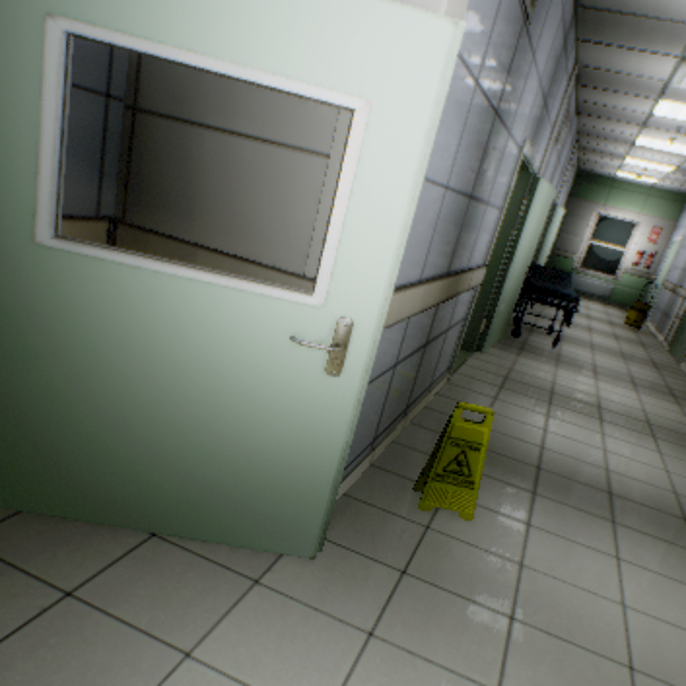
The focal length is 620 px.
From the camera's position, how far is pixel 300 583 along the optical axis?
2.44 meters

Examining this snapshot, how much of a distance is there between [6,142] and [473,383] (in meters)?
4.96

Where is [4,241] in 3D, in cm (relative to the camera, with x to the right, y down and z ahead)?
(-115, -33, 216)

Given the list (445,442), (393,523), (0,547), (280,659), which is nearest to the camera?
(280,659)

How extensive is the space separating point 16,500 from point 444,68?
222 centimetres

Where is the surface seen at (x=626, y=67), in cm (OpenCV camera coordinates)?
(299, -283, 726)

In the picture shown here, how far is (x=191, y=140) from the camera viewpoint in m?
2.76

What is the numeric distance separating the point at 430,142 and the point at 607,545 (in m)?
2.52

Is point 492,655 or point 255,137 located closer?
point 492,655

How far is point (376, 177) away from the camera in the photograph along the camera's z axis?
7.26 ft

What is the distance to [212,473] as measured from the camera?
2.44m

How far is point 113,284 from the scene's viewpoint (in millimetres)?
2224

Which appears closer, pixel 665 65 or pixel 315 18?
pixel 315 18

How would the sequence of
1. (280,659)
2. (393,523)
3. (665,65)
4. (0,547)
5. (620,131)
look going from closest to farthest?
1. (280,659)
2. (0,547)
3. (393,523)
4. (665,65)
5. (620,131)

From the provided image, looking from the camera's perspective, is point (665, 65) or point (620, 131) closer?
point (665, 65)

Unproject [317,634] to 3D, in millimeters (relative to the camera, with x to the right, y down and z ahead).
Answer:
(-94, 1085, 2163)

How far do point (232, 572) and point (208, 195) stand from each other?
1590 millimetres

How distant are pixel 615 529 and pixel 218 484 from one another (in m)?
2.57

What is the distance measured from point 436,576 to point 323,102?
199 cm

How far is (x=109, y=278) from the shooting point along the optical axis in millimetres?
2217

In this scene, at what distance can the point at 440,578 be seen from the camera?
2730 millimetres

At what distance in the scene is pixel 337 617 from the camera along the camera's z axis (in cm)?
229

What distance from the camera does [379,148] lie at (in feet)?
7.19
